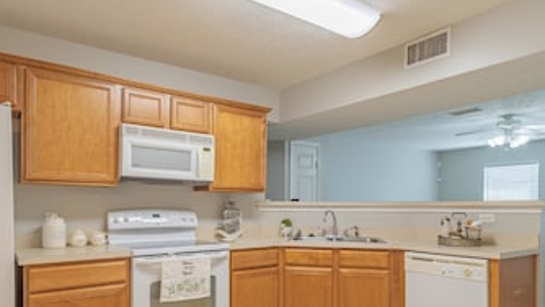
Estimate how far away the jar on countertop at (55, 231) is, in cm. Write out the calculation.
Opposite edges: (54, 213), (54, 249)
Real size: about 26.2 cm
Size in the image = 249 - 213 = 36 px
Focal length: about 400 px
Distance from the camera = focal length * real size / size in the image = 400 * 26.2 / 36 = 291.1 cm
